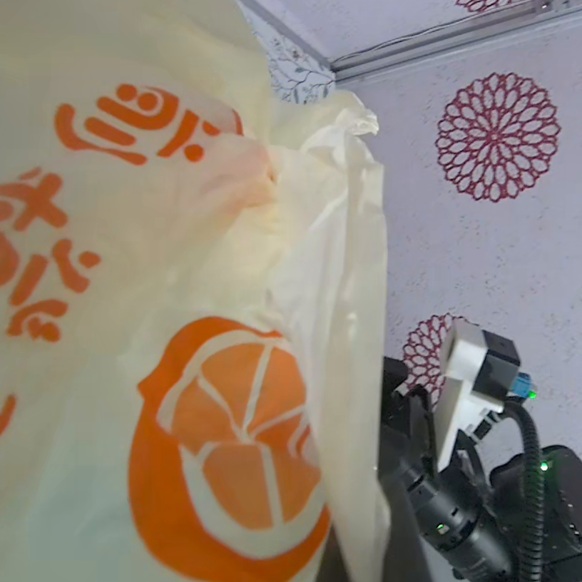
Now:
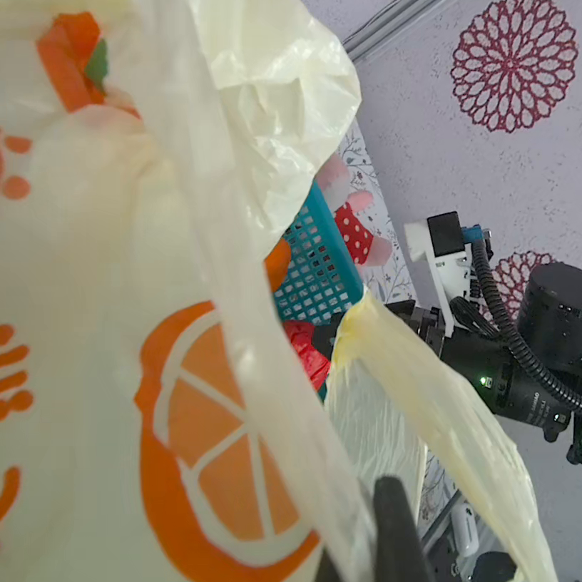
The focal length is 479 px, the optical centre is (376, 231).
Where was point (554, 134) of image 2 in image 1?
[514, 216]
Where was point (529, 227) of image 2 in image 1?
[468, 295]
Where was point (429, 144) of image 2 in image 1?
[399, 182]
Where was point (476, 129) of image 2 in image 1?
[446, 185]
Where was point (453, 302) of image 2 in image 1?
moved
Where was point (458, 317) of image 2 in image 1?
moved
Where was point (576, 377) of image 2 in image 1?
moved
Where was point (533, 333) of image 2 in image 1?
moved
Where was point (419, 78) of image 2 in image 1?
[407, 116]
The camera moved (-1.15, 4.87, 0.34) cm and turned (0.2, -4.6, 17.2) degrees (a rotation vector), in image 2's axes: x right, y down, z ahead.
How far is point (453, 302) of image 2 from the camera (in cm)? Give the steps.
Same point in image 1: it moved, so can't triangulate
Depth ~ 38.3 cm
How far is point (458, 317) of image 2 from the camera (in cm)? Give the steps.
Same point in image 1: it moved, so can't triangulate
Depth ~ 38.3 cm
